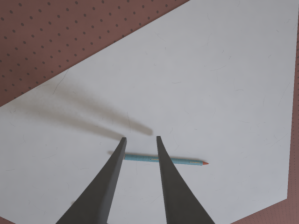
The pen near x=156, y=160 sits 15.9 cm from the camera.
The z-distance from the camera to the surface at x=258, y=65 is 13.5 cm.
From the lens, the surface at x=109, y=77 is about 11.7 cm away.
